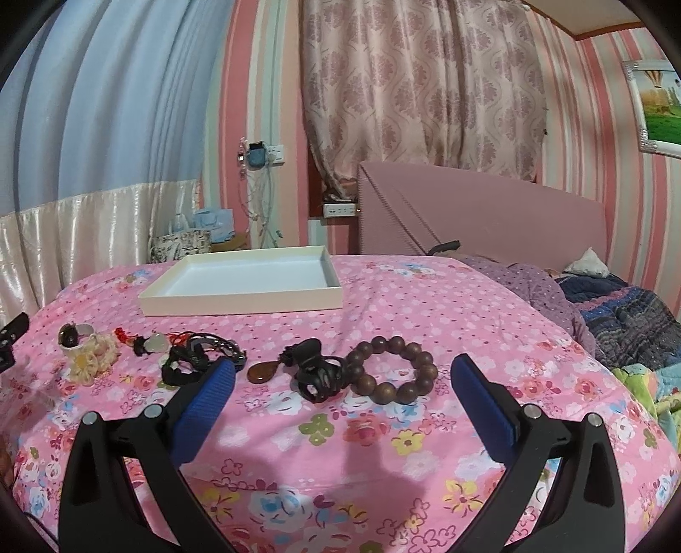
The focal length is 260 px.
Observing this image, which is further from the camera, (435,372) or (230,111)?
(230,111)

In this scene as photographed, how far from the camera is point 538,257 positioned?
46.91 inches

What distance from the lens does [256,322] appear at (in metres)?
0.34

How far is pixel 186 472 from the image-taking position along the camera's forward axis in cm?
12.3

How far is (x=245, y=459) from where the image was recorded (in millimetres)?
145

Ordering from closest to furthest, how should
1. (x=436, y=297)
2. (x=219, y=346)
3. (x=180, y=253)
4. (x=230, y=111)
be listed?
1. (x=219, y=346)
2. (x=436, y=297)
3. (x=180, y=253)
4. (x=230, y=111)

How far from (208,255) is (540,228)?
1.59 metres

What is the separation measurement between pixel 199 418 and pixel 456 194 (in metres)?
1.29

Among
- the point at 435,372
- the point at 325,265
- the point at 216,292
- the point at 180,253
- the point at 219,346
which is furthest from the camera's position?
the point at 180,253

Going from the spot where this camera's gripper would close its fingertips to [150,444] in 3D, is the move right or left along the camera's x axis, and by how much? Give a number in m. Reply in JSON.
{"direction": "left", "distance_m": 0.053}

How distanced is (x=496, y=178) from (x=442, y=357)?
1.27 metres

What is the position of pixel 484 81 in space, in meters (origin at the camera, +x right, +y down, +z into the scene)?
(0.770, -1.064, 0.949)

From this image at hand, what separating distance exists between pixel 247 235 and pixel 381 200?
25.74 inches

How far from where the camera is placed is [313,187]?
45.52 inches

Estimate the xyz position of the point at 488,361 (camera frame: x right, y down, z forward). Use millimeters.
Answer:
(161, 90, 246)

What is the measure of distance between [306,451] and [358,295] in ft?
0.89

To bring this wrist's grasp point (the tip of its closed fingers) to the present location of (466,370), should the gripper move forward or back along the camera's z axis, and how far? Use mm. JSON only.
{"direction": "back", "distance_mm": 38}

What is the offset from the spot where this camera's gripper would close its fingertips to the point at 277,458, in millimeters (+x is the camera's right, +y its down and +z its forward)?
(-46, 88, 20)

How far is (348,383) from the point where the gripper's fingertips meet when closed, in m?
0.11

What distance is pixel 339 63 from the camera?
0.91m

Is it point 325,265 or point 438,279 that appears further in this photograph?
point 325,265

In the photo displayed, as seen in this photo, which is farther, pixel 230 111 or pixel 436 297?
pixel 230 111

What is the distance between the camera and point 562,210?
1165 millimetres

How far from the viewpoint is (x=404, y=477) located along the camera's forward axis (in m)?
0.14

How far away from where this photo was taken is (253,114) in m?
1.01

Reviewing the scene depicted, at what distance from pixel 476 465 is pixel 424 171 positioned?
1.19 meters

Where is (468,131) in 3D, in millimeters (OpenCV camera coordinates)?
(626, -732, 1034)
